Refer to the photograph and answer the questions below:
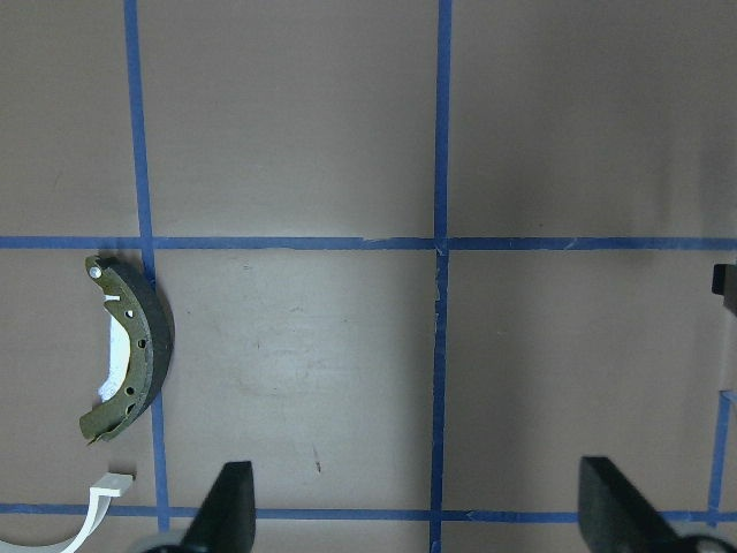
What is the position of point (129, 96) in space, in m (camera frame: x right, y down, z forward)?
(-0.189, -0.143, 0.418)

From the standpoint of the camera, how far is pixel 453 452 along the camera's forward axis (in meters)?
0.46

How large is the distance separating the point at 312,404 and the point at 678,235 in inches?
12.94

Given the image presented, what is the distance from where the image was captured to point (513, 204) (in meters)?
0.42

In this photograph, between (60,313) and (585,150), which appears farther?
(60,313)

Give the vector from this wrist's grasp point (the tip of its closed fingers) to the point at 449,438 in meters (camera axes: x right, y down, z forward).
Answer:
(0.054, 0.079, 0.296)

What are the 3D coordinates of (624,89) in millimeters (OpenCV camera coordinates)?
(194, -145, 409)

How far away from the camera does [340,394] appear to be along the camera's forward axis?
0.45 metres

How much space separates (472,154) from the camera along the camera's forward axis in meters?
0.42

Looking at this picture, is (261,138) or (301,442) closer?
(261,138)

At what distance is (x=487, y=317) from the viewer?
43.9 cm

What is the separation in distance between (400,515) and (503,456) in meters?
0.10

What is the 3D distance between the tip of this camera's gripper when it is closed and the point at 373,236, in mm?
285

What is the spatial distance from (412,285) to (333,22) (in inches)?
8.34

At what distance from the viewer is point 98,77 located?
416 mm

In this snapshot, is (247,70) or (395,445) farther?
(395,445)

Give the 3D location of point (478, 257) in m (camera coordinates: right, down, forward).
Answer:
(0.086, -0.017, 0.432)

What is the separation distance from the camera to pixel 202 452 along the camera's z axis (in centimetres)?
46.3

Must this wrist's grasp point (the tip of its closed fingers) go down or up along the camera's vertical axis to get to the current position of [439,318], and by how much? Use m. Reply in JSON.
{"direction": "up", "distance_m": 0.025}

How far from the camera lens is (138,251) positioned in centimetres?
43.7

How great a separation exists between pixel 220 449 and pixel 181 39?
0.34 meters

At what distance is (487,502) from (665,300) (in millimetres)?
227

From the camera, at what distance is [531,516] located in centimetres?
46.7

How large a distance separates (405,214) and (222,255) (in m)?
0.15

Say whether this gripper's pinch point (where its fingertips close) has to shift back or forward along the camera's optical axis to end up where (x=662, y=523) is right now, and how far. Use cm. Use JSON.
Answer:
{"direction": "back", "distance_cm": 4.9}
